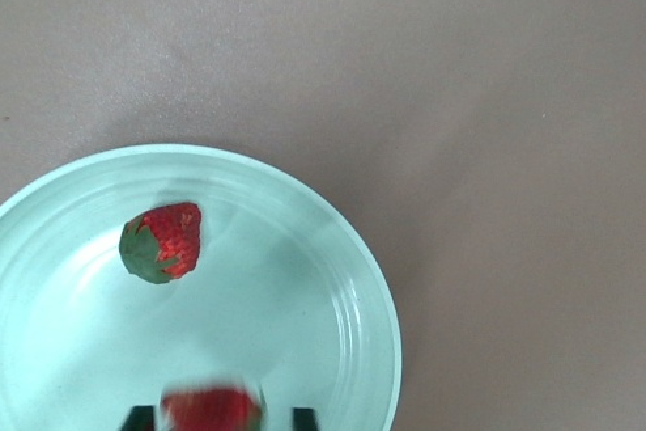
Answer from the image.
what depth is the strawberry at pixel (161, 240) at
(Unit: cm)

19.5

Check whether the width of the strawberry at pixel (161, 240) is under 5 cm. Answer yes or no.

yes

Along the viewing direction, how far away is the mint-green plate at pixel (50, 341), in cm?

22.2

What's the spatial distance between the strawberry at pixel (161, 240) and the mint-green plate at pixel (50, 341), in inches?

3.0

